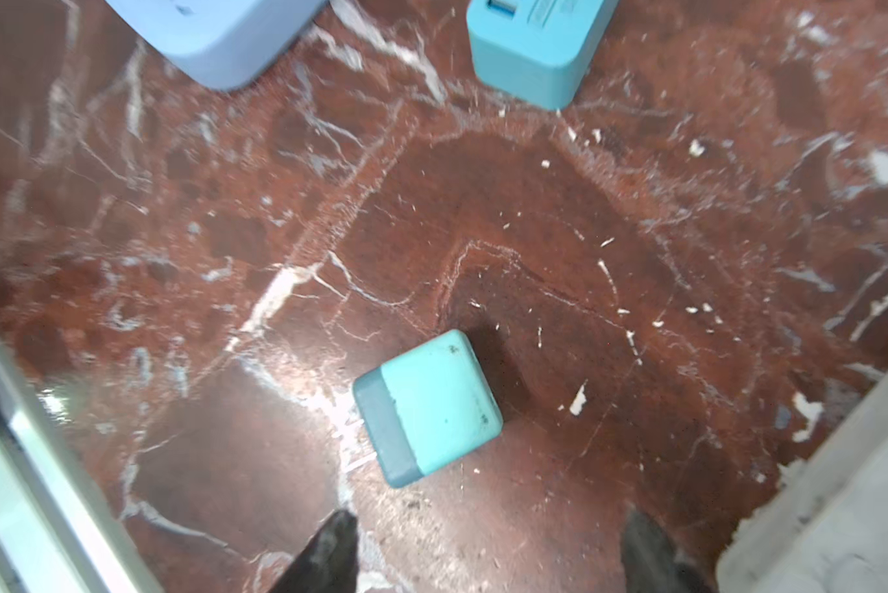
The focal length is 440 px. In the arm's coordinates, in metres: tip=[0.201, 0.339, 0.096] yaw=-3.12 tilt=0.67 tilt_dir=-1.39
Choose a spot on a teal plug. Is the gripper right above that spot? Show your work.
Teal plug: at (427, 408)
Where the gripper would land: (507, 454)
Gap right in the image ≈ -0.028 m
Gap up in the image ≈ 0.020 m
Image right, in the arm's axes = (cos(yaw), sin(yaw)) = (cos(-3.12), sin(-3.12)) = (-1.000, -0.022)
Image up, in the arm's axes = (-sin(yaw), cos(yaw)) = (0.022, -1.000)
Move = gap right × image right + gap up × image up = -0.028 × (-1.000, -0.022) + 0.020 × (0.022, -1.000) = (0.028, -0.019) m
Target = tip + move = (0.201, 0.339) + (0.028, -0.019) = (0.229, 0.320) m
Length of the move = √(0.028² + (-0.019)²) = 0.034 m
Lined up (within 0.02 m)? 0.034 ≥ 0.02, so no
